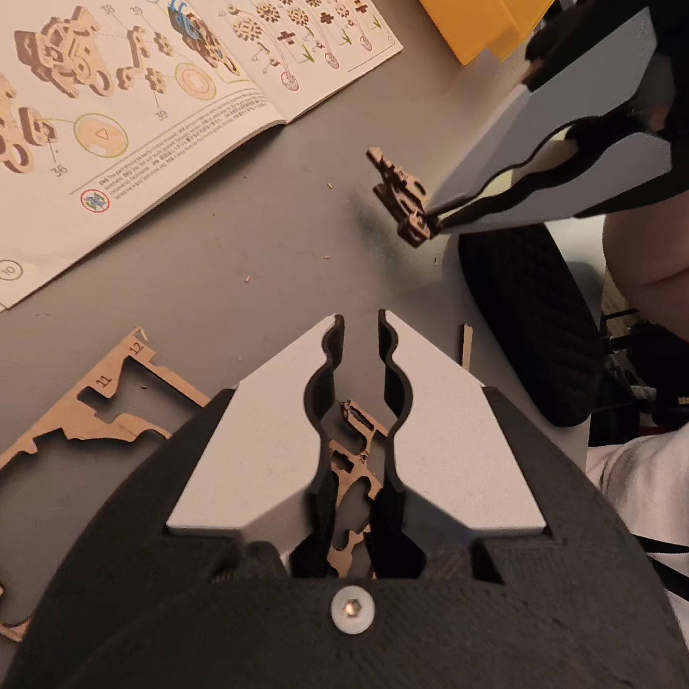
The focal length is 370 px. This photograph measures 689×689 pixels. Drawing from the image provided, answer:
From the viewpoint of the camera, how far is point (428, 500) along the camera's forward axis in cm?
6.7

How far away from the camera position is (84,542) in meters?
0.064

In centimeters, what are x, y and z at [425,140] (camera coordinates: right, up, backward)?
(6.0, 14.8, -27.0)

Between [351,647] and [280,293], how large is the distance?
14.2 cm

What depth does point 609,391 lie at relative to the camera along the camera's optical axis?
168.5 centimetres

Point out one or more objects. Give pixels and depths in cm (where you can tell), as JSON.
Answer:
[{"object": "black mesh chair", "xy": [531, 324]}, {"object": "open instruction booklet", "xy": [112, 73], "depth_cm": 13.8}, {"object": "laser-cut wooden sheet", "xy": [121, 425], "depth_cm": 12.0}]

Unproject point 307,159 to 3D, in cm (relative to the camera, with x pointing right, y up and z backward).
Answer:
(-1.9, 9.7, -20.0)

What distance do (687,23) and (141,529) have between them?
21.9cm

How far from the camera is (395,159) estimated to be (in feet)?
0.801

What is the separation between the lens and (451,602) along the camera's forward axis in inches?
1.94

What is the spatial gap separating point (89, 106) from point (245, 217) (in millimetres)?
61

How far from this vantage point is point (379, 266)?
21.2cm

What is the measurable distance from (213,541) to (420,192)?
0.188 metres

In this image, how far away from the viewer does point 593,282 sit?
39.9 centimetres

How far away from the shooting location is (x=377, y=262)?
0.695 feet
